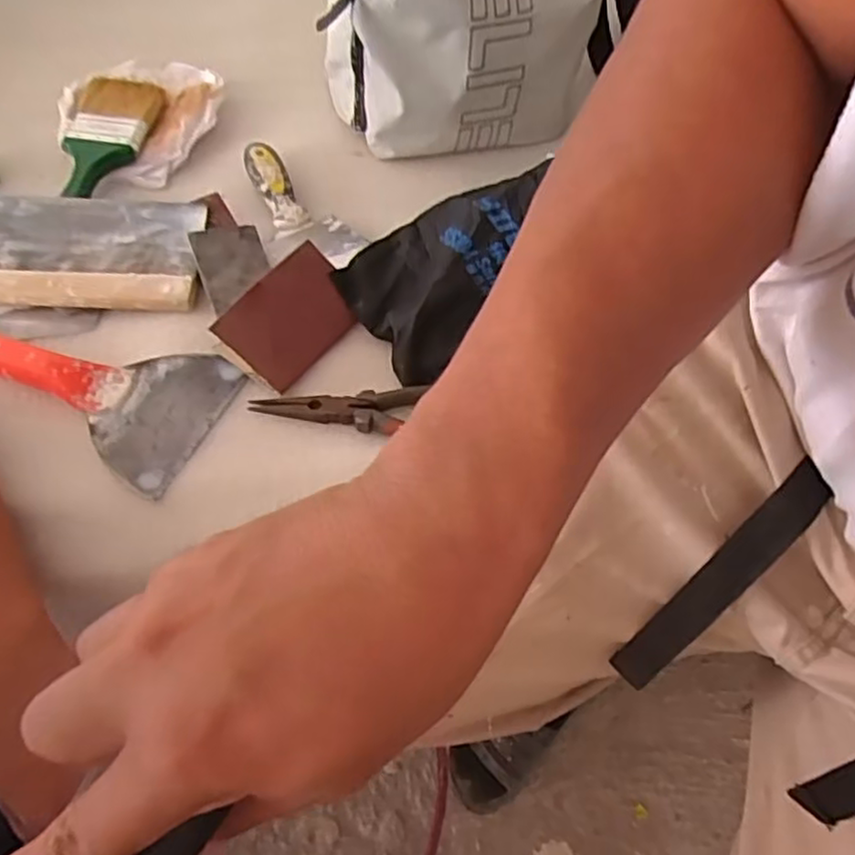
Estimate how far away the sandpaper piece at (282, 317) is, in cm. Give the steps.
Edge pixels: (236, 359), (332, 268)
Real size ~ 10.9 cm
Size in pixels = sqrt((332 - 236)**2 + (359 - 268)**2) = 132 px
Focal length ~ 690 px
Distance from the camera = focal length * real size / size in pixels = 690 * 10.9 / 132 = 57.0 cm
